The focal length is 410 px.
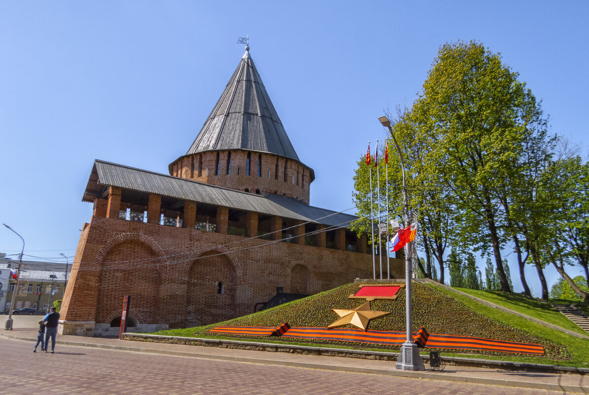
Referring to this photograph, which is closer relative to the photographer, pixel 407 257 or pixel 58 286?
pixel 407 257

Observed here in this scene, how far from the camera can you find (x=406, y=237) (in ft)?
40.5

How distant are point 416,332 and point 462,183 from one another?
1174 centimetres

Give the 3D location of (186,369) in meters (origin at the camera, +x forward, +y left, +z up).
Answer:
(10.14, 2.71, -4.28)

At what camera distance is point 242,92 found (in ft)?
133

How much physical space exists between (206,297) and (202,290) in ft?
1.62

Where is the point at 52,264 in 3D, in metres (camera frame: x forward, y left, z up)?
(69.06, 41.15, -11.31)

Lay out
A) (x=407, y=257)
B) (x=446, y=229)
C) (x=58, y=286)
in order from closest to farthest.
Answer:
(x=407, y=257), (x=446, y=229), (x=58, y=286)

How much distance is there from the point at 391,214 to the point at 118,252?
1701 centimetres

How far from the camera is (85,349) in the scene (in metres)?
15.5

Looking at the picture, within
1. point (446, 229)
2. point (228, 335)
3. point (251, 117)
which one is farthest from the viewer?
point (251, 117)

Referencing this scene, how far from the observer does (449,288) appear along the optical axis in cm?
2031

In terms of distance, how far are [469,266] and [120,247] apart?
2207 cm

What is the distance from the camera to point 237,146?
3497 centimetres

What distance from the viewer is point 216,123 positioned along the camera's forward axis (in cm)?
3853

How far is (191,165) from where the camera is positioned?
36.4 meters

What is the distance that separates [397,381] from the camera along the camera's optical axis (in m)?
9.35

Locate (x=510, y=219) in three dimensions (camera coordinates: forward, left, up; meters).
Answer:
(24.31, -12.95, -1.33)

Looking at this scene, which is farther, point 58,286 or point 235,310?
point 58,286

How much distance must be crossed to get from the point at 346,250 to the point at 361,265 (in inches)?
74.1

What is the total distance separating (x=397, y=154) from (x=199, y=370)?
2202 cm

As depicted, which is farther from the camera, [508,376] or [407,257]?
[407,257]

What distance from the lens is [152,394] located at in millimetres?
6664
